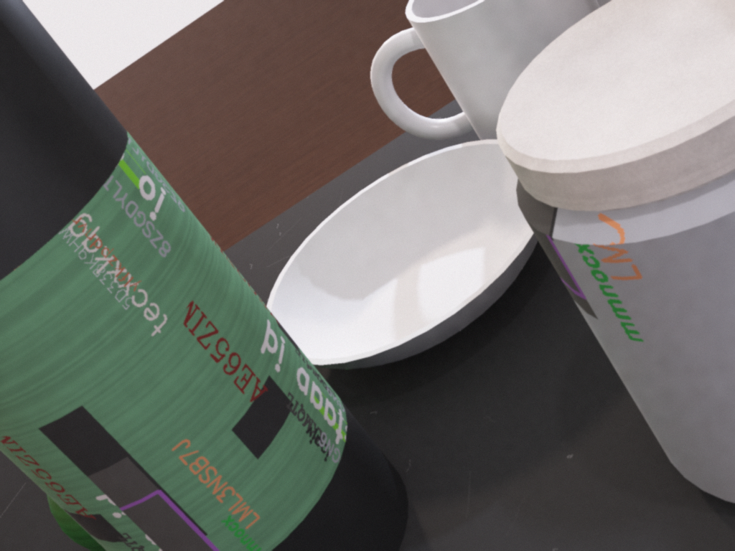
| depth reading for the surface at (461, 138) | 54.8 cm |
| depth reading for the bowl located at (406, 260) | 47.5 cm |
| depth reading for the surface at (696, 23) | 24.2 cm |
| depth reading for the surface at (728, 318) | 23.3 cm |
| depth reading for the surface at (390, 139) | 260.0 cm |
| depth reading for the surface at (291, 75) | 341.7 cm |
